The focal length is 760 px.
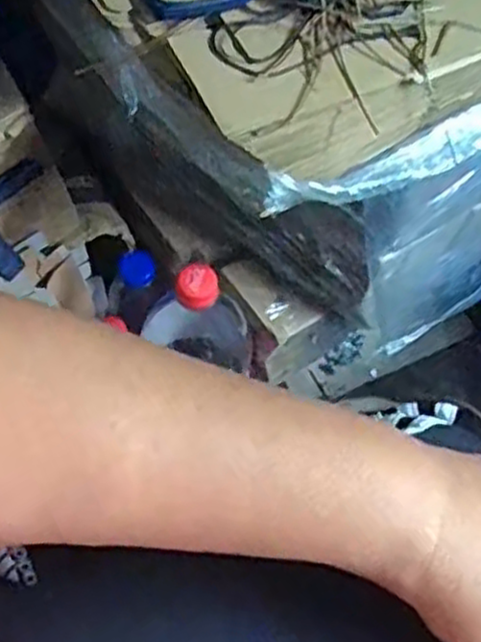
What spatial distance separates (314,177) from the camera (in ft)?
1.46

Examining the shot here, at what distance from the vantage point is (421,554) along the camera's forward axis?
0.27 meters

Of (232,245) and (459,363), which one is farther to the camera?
(459,363)

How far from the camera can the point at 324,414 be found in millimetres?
269

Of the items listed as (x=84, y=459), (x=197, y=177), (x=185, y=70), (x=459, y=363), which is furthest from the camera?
(x=459, y=363)

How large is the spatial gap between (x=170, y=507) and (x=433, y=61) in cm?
31.1

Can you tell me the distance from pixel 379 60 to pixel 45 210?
307 millimetres

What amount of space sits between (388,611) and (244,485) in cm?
12.3

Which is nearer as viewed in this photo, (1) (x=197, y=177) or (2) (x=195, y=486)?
(2) (x=195, y=486)

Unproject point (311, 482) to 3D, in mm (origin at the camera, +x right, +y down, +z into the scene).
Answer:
(23, 53, 260)

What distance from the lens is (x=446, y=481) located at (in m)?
0.27

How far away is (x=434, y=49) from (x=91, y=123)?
0.936 ft

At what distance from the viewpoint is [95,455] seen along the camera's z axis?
24.2 cm

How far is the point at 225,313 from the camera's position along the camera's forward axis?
0.65 m

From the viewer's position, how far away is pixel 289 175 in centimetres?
43.4

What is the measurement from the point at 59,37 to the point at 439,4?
26.7 centimetres

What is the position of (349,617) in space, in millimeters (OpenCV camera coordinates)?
(46, 125, 343)

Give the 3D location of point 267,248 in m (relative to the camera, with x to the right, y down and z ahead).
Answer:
(0.022, -0.061, 0.640)

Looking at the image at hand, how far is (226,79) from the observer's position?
16.71 inches

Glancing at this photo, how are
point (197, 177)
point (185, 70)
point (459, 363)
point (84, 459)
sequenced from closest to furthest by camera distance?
point (84, 459)
point (185, 70)
point (197, 177)
point (459, 363)

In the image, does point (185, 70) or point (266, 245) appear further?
point (266, 245)

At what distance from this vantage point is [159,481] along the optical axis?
0.25 meters

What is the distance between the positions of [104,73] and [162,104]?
4.1 centimetres
